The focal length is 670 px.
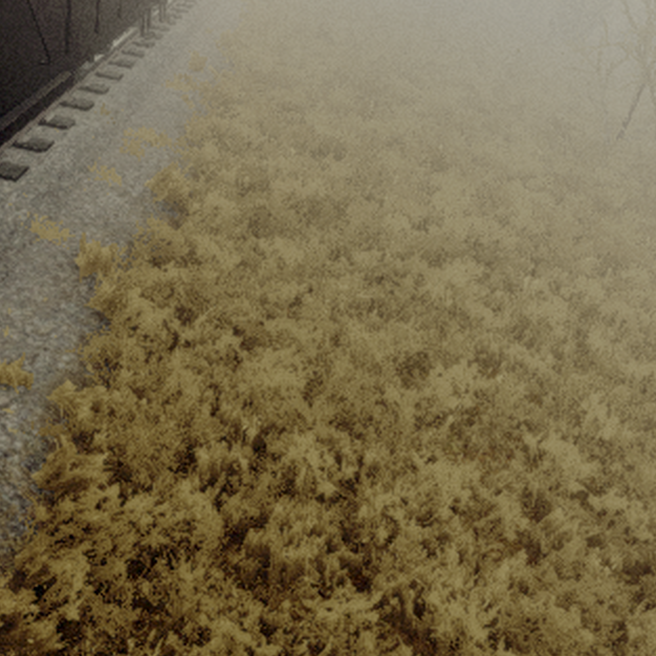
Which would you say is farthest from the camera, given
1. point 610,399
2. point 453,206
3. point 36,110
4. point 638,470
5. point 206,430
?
point 453,206

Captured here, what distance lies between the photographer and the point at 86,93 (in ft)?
36.6

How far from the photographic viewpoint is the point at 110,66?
42.2ft

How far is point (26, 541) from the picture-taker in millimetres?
4158

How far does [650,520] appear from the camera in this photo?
18.7 feet

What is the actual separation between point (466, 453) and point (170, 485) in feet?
10.0

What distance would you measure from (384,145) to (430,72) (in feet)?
29.1

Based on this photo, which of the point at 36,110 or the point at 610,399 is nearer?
the point at 36,110

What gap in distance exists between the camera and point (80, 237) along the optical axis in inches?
290

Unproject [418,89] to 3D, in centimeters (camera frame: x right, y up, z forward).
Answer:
(223, 609, 1752)

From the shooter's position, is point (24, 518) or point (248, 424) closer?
point (24, 518)

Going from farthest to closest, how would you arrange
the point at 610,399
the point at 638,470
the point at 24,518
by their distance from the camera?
1. the point at 610,399
2. the point at 638,470
3. the point at 24,518

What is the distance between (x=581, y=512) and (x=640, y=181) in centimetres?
1229

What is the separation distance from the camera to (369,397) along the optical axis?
595 cm

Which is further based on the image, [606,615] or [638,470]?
[638,470]

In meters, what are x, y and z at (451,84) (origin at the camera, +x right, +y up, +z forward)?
(3.35, 6.73, 19.09)

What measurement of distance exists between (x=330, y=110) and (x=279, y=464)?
11642mm

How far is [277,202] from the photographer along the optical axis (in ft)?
30.0

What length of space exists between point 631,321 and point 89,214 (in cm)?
711

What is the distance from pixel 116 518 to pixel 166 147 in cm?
733

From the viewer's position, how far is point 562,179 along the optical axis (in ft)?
45.3

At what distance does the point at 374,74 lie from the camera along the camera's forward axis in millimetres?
18171

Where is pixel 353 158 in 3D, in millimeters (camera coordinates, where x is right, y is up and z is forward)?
(410, 3070, 12333)
